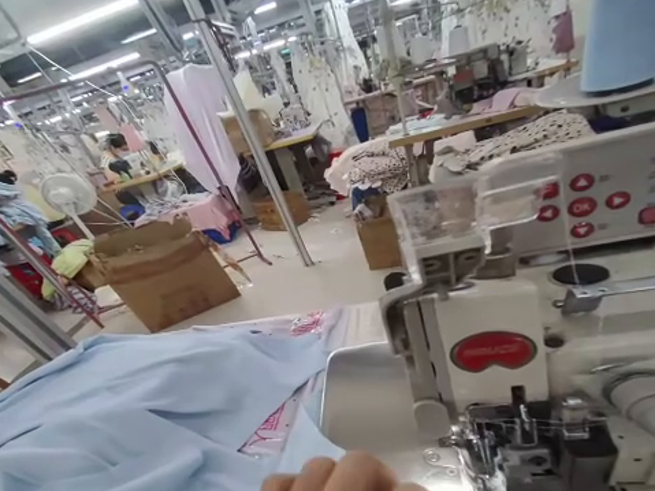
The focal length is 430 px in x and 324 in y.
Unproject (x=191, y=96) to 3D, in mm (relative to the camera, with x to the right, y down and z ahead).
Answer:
(-884, -1215, 3068)

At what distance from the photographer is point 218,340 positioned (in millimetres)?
498

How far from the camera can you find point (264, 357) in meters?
0.471

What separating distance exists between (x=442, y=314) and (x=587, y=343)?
6.2 centimetres

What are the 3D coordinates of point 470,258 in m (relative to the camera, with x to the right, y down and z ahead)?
(0.049, 0.007, 0.152)

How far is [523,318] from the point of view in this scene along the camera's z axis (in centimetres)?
17.4

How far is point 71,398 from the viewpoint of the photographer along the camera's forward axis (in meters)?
0.437

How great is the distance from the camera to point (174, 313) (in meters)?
2.277

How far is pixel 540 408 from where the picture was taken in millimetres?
174

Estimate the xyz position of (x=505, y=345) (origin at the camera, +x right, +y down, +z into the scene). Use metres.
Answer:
(0.074, 0.055, 0.174)

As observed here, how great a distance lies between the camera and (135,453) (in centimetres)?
34.2

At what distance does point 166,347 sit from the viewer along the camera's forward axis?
0.499 m

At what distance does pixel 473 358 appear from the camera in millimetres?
176
